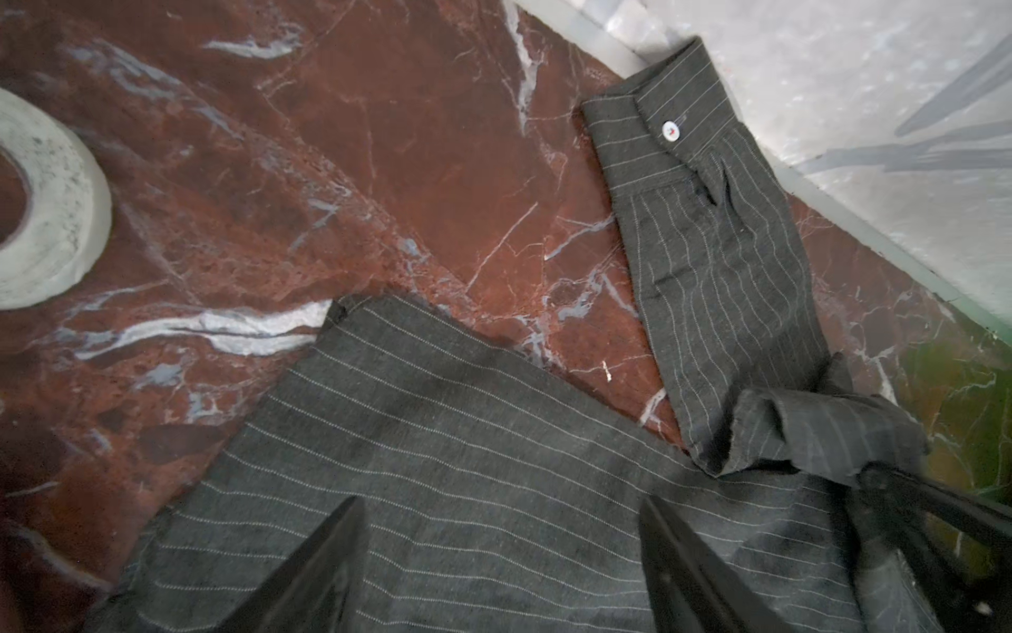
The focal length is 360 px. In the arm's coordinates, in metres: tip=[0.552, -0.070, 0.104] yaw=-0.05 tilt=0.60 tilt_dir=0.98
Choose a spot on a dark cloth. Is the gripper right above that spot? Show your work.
Dark cloth: pixel (500, 473)
Spot straight below the gripper: (442, 432)
Offset right in the image ≈ 0.031 m
Offset up in the image ≈ -0.022 m
Image right, in the arm's axes = (cos(yaw), sin(yaw)) = (cos(-0.05), sin(-0.05)) = (0.999, -0.050)
Image up, in the arm's axes = (-sin(yaw), cos(yaw)) = (0.050, 0.999)
Move = offset right × image right + offset up × image up = 0.031 × (0.999, -0.050) + (-0.022) × (0.050, 0.999) = (0.030, -0.024) m
Goal = tip + move = (0.552, -0.070) + (0.030, -0.024) = (0.582, -0.094) m
Length of the move = √(0.030² + (-0.024)²) = 0.038 m
Lined up (within 0.02 m)? 0.038 ≥ 0.02, so no
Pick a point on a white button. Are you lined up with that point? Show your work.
White button: pixel (669, 128)
Spot straight below the gripper: (442, 432)
Offset right in the image ≈ 0.136 m
Offset up in the image ≈ 0.162 m
Image right, in the arm's axes = (cos(yaw), sin(yaw)) = (cos(-0.05), sin(-0.05)) = (0.999, -0.050)
Image up, in the arm's axes = (-sin(yaw), cos(yaw)) = (0.050, 0.999)
Move = offset right × image right + offset up × image up = 0.136 × (0.999, -0.050) + 0.162 × (0.050, 0.999) = (0.144, 0.155) m
Goal = tip + move = (0.552, -0.070) + (0.144, 0.155) = (0.696, 0.085) m
Length of the move = √(0.144² + 0.155²) = 0.212 m
Lined up (within 0.02 m)? 0.212 ≥ 0.02, so no
